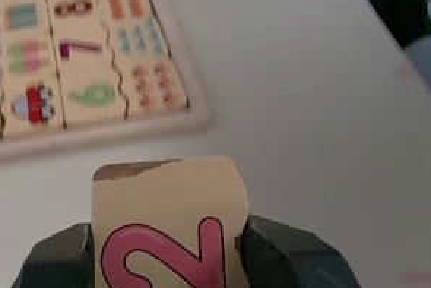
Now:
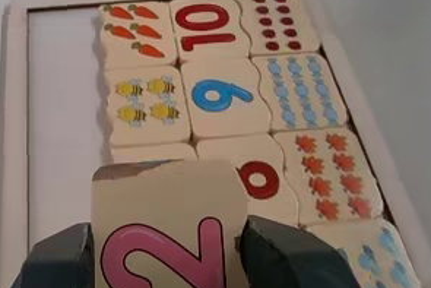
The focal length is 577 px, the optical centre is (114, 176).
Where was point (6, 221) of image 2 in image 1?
out of view
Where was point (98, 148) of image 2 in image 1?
out of view
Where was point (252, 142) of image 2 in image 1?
out of view
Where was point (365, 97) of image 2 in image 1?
out of view
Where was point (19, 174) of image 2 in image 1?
out of view
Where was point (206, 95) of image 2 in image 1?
out of view
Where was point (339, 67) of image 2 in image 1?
out of view
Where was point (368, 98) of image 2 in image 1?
out of view
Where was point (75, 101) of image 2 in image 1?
out of view
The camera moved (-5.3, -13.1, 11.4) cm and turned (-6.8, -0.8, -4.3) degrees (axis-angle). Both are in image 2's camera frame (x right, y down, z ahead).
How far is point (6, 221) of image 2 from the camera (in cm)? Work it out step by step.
Match in image 1: out of view, so can't triangulate
Depth by eye ≈ 20.0 cm
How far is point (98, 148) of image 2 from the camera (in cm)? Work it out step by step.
Match in image 1: out of view, so can't triangulate
Depth by eye ≈ 21.2 cm
